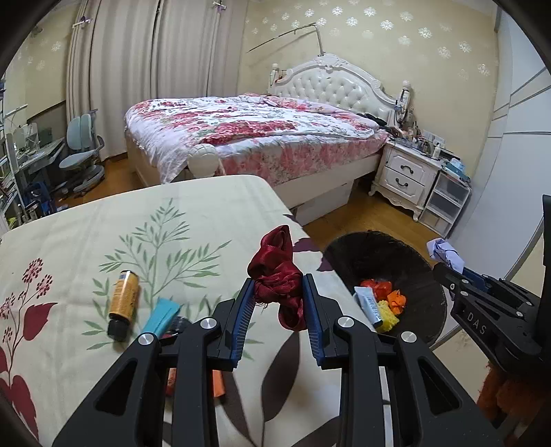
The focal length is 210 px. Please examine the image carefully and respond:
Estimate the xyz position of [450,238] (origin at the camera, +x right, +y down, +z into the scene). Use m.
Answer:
(1.483, 0.062, 1.349)

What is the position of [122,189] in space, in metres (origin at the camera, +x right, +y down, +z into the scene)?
(-1.444, -0.388, 1.558)

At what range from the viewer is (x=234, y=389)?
131 mm

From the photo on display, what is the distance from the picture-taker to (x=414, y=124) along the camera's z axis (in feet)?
5.12

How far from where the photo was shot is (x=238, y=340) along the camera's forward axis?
0.238 feet

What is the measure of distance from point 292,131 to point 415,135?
1.52 metres

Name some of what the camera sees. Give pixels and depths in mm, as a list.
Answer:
- teal tube [161, 316]: 164 mm
- glossy amber bottle [123, 304]: 150 mm
- cloth-covered counter [206, 206]: 319 mm
- bin [423, 275]: 368 mm
- crumpled satin-like red ribbon [275, 275]: 118 mm

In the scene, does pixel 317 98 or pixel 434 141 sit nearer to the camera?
pixel 434 141

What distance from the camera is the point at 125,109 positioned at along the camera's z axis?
179.3cm

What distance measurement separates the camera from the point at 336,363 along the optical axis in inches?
2.45

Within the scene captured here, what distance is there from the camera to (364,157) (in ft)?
4.61

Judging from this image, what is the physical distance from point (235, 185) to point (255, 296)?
30.8 centimetres

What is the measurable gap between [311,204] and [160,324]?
1.19m

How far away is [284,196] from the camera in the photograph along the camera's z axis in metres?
0.98

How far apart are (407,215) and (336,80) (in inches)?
65.22

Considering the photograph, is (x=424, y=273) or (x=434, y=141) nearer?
(x=424, y=273)

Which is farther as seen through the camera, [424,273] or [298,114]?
[298,114]

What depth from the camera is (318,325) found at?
7.7 cm
